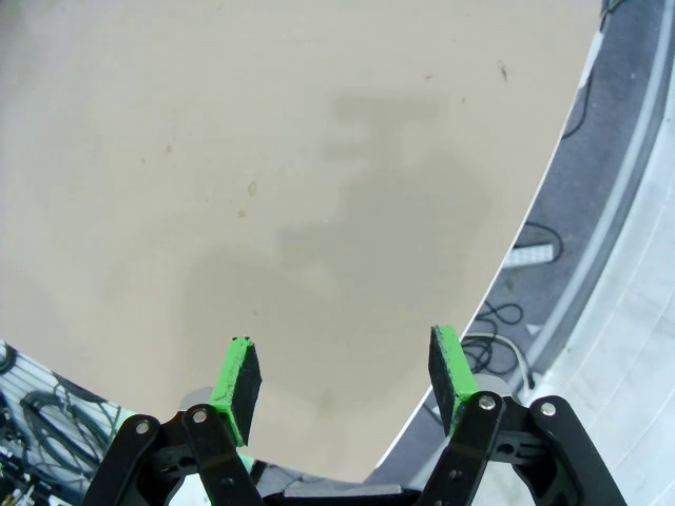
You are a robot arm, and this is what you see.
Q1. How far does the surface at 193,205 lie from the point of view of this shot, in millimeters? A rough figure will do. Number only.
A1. 296

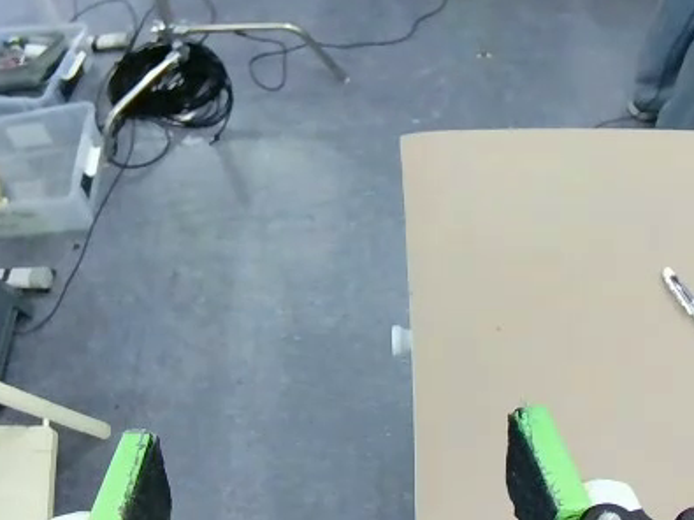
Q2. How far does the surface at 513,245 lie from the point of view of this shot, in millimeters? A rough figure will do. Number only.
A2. 578

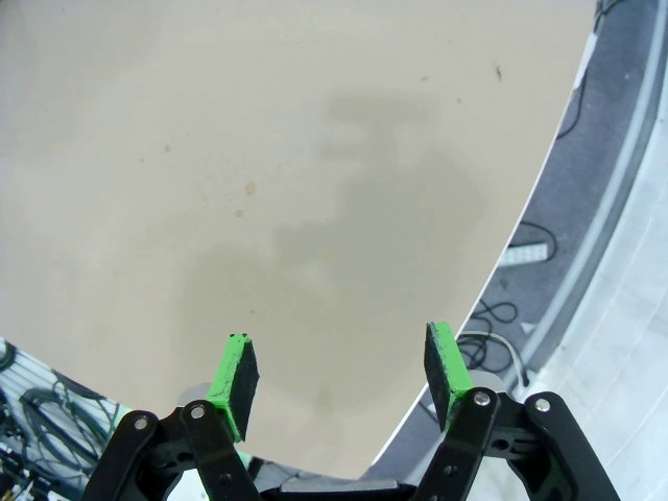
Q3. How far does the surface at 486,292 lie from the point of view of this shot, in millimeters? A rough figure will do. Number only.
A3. 1288

